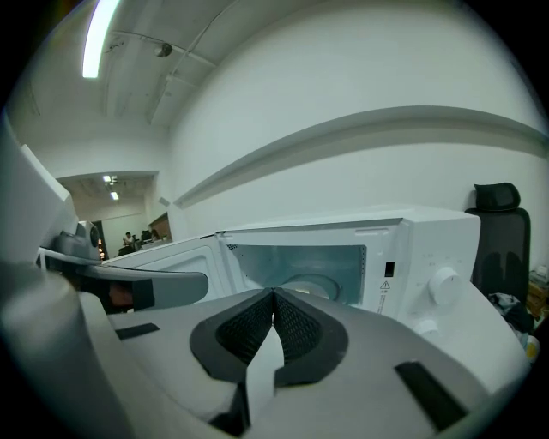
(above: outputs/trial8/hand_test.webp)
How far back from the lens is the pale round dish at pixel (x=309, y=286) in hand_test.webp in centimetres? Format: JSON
{"answer_cm": 34.3}

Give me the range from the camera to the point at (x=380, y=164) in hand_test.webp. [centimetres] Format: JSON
{"answer_cm": 61.1}

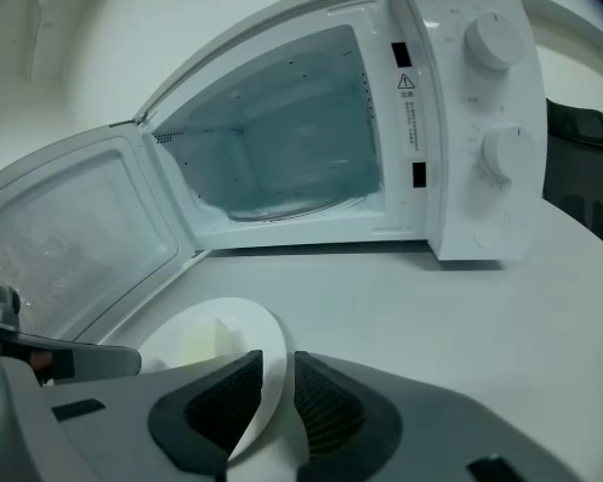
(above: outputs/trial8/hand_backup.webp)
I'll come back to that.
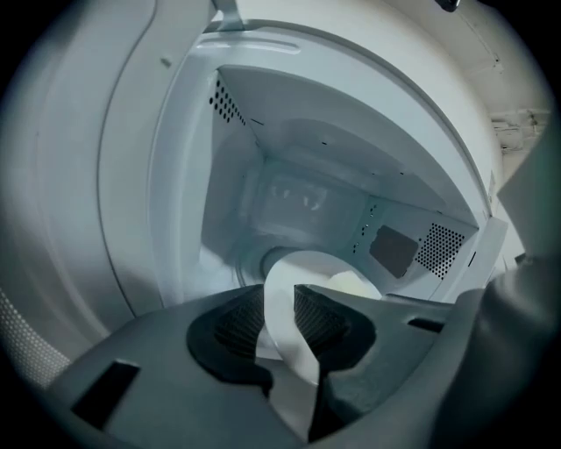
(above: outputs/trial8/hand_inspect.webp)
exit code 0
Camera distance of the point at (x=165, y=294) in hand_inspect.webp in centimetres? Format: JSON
{"answer_cm": 6.1}

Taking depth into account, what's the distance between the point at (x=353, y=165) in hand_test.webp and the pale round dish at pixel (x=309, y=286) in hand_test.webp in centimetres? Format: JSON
{"answer_cm": 75.8}

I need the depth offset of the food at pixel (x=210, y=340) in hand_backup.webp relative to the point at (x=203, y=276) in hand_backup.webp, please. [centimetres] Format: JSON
{"answer_cm": -12.2}

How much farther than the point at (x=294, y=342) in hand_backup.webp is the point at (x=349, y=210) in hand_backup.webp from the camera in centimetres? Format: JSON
{"answer_cm": 8.3}

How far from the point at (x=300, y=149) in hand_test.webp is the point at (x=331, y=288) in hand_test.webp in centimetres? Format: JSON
{"answer_cm": 88.8}

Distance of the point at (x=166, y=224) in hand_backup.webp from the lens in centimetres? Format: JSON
{"answer_cm": 23.8}

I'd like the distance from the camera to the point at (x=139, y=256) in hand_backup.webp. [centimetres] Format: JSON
{"answer_cm": 20.1}

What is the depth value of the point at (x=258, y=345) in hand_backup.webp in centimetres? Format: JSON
{"answer_cm": 12.7}

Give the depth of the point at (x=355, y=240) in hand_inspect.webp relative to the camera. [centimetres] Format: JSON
{"answer_cm": 32.7}

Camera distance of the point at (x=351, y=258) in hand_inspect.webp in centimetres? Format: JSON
{"answer_cm": 31.8}

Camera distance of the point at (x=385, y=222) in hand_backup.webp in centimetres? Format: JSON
{"answer_cm": 18.2}

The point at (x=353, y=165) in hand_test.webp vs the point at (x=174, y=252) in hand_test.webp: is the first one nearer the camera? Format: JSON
{"answer": false}

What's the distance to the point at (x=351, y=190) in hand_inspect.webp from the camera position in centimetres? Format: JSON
{"answer_cm": 30.3}

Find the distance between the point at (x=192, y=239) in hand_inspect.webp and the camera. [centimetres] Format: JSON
{"answer_cm": 7.7}

